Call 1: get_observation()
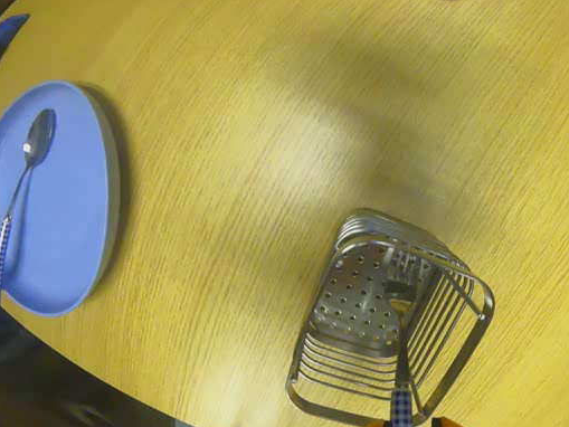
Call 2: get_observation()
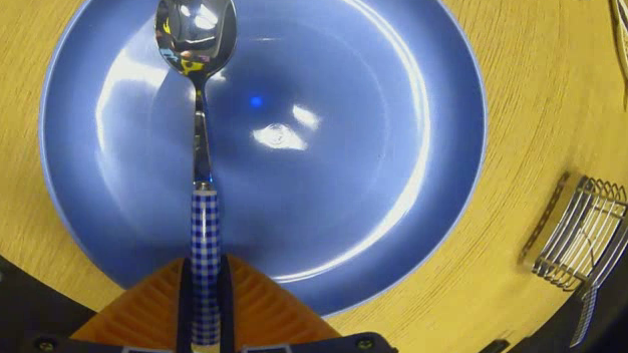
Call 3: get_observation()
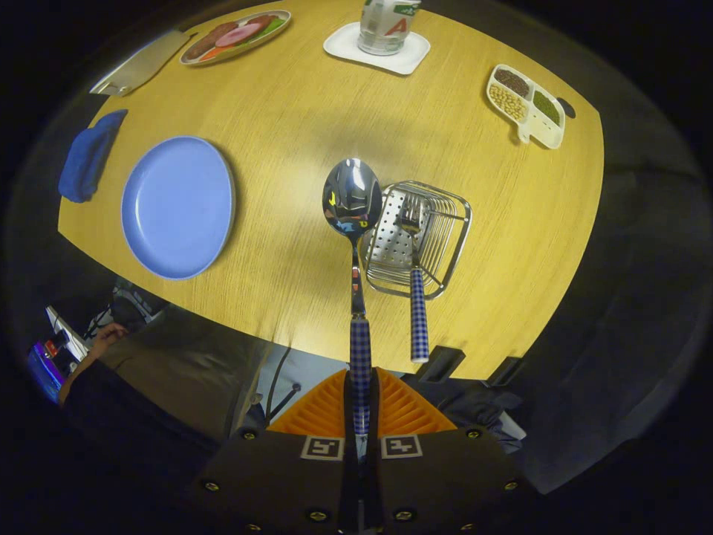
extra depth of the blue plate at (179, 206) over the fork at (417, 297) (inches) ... 2.1
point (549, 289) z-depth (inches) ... 13.1
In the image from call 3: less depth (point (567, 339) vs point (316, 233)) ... point (316, 233)
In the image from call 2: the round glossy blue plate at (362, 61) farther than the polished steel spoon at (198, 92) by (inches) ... 1.1
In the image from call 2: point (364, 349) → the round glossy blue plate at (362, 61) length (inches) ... 5.4
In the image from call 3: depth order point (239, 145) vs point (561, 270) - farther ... point (561, 270)
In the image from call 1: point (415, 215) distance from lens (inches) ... 9.3
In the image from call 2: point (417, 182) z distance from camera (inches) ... 6.7
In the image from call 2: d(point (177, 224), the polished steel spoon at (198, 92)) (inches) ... 2.8
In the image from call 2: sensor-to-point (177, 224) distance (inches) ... 5.6
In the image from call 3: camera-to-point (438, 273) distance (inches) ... 12.2
